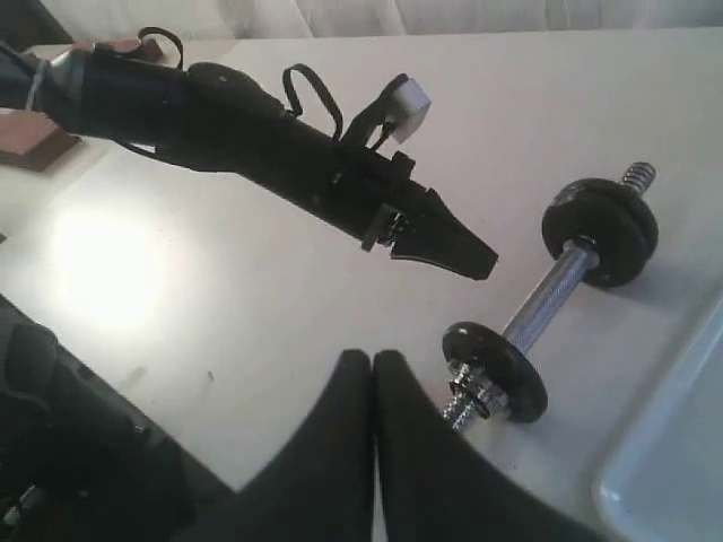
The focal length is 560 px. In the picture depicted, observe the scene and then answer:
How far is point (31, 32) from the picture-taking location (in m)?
2.19

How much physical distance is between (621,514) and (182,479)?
38.5cm

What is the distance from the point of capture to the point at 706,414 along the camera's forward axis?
40.9 cm

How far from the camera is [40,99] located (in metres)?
0.37

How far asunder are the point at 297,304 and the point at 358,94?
1.465ft

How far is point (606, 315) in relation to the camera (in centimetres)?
49.2

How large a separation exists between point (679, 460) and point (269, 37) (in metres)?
1.25

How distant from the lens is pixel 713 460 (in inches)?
15.16

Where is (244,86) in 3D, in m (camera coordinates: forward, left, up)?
(0.408, 0.085, 0.118)

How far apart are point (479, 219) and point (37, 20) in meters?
2.25

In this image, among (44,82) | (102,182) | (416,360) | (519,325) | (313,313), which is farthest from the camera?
(102,182)

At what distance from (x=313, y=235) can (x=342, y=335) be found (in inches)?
7.13

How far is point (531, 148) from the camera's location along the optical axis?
681 millimetres

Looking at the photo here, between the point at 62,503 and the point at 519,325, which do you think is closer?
the point at 519,325

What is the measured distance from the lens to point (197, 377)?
63.0cm

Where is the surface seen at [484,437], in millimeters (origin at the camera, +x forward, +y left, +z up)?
(453, -100, -154)

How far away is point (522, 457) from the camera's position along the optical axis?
0.43 meters

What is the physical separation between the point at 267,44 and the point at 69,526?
104.3cm

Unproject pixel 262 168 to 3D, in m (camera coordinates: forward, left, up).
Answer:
(0.413, 0.073, 0.058)

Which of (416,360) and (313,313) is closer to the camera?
(416,360)

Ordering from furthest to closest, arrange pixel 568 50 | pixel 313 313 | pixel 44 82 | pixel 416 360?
pixel 568 50, pixel 313 313, pixel 416 360, pixel 44 82

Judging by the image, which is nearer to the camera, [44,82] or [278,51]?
[44,82]

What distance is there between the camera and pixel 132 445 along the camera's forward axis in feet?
1.93
